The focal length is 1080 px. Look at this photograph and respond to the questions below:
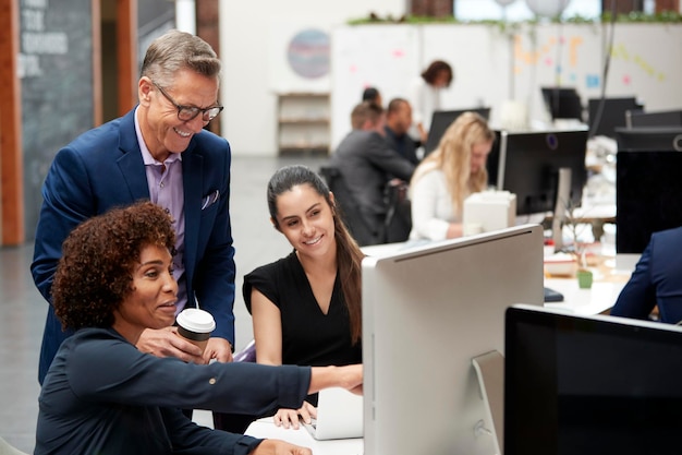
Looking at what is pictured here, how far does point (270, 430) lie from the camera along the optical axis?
8.26 ft

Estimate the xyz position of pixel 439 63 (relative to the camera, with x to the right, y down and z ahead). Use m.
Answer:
(0.97, -1.60, 10.62)

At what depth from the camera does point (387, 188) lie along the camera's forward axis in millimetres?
8109

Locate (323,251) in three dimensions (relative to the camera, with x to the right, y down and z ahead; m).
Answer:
(-0.05, 0.07, 2.95)

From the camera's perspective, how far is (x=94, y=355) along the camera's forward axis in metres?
1.97

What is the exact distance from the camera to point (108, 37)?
55.5 feet

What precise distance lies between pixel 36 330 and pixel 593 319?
17.7 feet

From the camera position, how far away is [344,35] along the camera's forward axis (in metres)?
12.2

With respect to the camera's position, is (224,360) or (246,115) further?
(246,115)

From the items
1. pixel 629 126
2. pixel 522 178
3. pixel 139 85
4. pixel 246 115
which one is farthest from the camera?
pixel 246 115

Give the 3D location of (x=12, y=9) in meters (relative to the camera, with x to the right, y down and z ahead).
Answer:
(-2.72, -1.81, 8.98)

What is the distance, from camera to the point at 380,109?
28.3ft

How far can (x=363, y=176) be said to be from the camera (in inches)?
311

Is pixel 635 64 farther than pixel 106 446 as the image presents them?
Yes

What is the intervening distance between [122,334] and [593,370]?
962 millimetres

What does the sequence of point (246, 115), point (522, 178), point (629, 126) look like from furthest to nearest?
1. point (246, 115)
2. point (629, 126)
3. point (522, 178)

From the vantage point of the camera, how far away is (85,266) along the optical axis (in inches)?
79.1

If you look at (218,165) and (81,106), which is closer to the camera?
(218,165)

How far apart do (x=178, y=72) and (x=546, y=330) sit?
1281mm

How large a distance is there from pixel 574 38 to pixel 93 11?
18.1 feet

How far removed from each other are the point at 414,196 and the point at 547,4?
229 inches

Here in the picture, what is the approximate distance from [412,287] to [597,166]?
22.2 feet

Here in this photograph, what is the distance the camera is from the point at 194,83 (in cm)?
251
